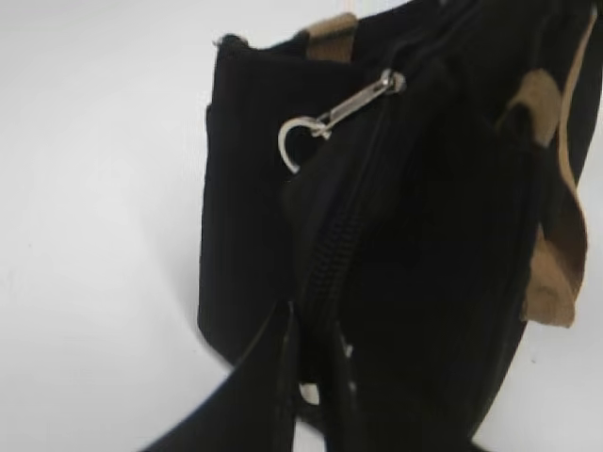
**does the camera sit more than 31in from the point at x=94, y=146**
No

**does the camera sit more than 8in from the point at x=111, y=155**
Yes

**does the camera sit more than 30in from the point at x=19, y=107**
No

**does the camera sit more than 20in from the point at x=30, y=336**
No

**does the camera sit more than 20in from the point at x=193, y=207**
No

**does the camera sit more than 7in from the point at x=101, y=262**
Yes

